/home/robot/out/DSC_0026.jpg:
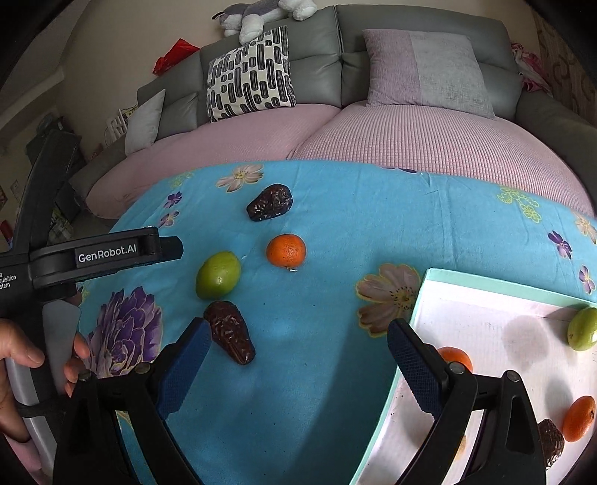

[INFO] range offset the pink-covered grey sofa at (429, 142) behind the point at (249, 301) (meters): 0.14
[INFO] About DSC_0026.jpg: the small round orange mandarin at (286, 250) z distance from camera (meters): 0.20
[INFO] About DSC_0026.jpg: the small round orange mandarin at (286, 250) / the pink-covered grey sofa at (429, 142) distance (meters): 0.34
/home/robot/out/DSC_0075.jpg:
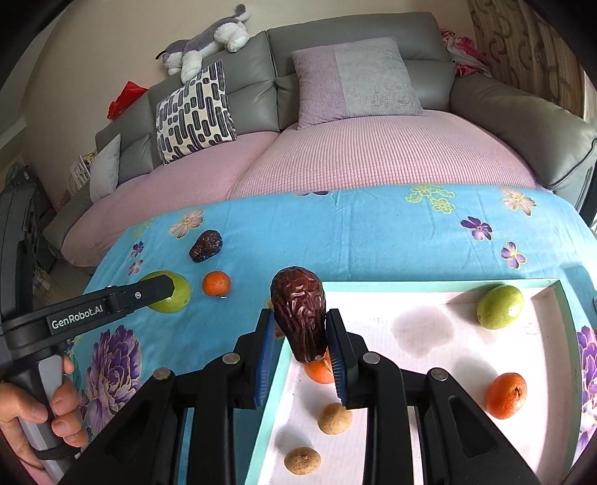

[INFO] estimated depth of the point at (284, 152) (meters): 0.54
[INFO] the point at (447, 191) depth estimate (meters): 0.30
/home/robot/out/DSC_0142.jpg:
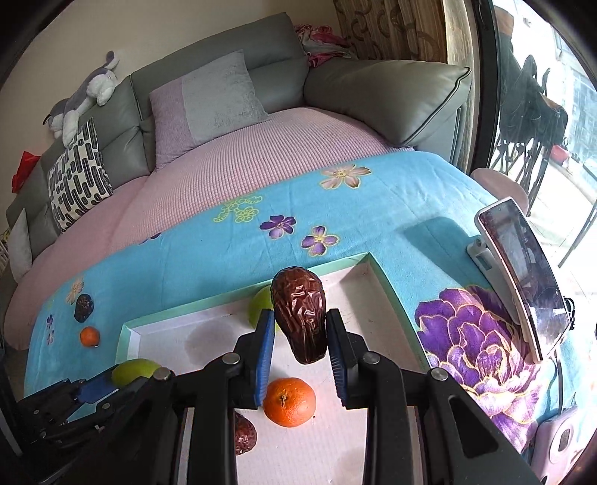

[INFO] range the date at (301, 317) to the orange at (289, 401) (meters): 0.07
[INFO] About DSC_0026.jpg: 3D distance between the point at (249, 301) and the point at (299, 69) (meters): 0.92
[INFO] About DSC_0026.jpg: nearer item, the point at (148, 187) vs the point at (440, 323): point at (440, 323)
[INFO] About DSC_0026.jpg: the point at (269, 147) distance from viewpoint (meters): 0.49
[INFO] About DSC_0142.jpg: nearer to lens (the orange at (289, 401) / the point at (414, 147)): orange at (289, 401)
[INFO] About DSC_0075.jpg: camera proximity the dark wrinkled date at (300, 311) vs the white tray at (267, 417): dark wrinkled date
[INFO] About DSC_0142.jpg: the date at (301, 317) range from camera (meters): 0.11
